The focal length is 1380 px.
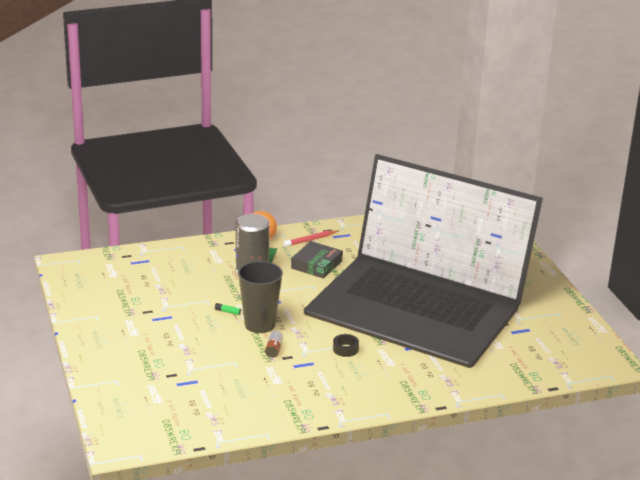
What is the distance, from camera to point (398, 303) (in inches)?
103.42

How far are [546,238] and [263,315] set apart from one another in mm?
2138

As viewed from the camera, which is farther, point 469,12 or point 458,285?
point 469,12

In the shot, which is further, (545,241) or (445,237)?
(545,241)

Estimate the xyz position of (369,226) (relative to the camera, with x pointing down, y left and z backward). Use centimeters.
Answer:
(-2.7, -9.9, -275.3)

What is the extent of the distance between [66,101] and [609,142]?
81.27 inches

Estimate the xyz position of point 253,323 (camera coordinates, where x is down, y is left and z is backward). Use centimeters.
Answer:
(15.4, 12.2, -253.4)

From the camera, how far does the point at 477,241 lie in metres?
2.654

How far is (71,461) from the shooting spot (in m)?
3.428

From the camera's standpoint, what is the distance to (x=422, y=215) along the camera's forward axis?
269.6cm

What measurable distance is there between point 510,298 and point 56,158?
2.603 metres

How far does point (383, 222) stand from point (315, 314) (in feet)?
0.872

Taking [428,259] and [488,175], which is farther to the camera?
[488,175]

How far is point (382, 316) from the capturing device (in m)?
2.588

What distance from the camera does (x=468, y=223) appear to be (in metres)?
2.656

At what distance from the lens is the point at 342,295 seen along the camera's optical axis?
2.647 metres

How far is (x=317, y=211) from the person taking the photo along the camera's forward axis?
4.591 meters
